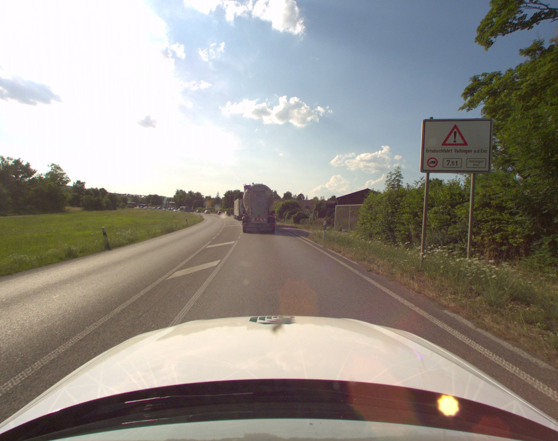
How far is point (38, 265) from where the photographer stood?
846 centimetres

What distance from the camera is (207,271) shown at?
7177 millimetres

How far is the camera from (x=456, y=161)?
667 cm

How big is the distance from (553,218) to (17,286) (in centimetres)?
1174

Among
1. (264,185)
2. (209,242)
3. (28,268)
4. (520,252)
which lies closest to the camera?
(520,252)

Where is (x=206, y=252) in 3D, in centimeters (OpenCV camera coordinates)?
(-289, 123, 1080)

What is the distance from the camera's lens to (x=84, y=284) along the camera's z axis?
19.5 feet

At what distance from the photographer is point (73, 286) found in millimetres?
5875

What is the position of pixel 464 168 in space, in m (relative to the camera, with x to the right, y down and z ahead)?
(4.34, -1.20, 6.64)

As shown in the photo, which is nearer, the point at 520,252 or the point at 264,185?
the point at 520,252

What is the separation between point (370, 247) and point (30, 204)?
84.5m

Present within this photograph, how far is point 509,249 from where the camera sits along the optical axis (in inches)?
313

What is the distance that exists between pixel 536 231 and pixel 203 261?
8.92m

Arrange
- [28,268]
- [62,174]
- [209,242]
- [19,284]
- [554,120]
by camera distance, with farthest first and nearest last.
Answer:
[62,174], [209,242], [28,268], [554,120], [19,284]

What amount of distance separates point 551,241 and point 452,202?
356 cm

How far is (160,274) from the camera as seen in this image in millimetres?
6903

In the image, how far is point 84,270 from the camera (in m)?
7.56

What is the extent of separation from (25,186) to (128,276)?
280ft

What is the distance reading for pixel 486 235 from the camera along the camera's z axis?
27.6 ft

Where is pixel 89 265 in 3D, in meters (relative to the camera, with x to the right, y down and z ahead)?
(-5.99, 1.39, 8.51)

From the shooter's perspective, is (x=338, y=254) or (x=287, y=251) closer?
(x=338, y=254)

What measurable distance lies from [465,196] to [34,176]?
322 ft
